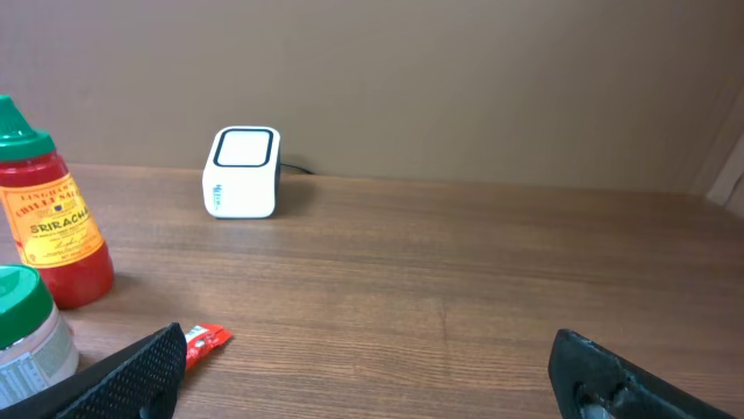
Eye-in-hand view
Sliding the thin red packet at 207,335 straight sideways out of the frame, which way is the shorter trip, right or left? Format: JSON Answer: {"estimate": "left"}
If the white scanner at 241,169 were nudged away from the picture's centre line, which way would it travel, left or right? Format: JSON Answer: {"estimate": "left"}
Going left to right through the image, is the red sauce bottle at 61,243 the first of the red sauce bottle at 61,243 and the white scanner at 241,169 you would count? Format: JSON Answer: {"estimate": "yes"}
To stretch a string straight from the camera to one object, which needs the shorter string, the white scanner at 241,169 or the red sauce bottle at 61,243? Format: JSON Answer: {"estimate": "the red sauce bottle"}
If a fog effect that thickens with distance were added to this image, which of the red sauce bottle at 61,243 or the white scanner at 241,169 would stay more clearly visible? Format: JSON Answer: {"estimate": "the red sauce bottle"}
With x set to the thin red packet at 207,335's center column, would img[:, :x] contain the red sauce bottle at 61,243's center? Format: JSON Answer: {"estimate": "yes"}
